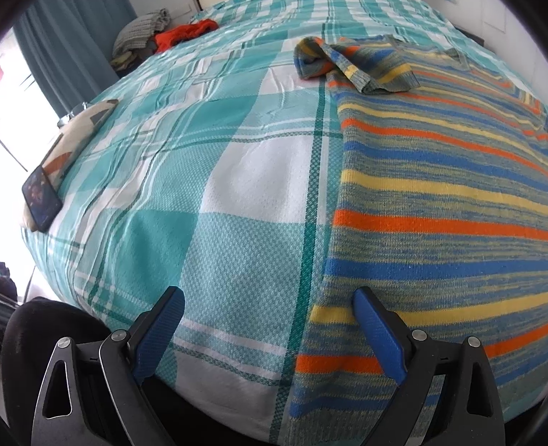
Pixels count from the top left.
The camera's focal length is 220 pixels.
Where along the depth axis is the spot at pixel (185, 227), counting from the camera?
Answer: I'd estimate 14.3 centimeters.
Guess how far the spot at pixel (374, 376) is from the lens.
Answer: 7.8 centimeters, roughly.
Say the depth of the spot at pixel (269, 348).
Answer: It's roughly 10.1 centimeters from the lens.
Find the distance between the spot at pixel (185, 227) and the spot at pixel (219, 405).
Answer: It's about 12.7 centimeters.
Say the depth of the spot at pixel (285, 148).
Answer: I'd estimate 16.0 centimeters.
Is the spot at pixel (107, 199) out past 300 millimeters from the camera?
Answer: no
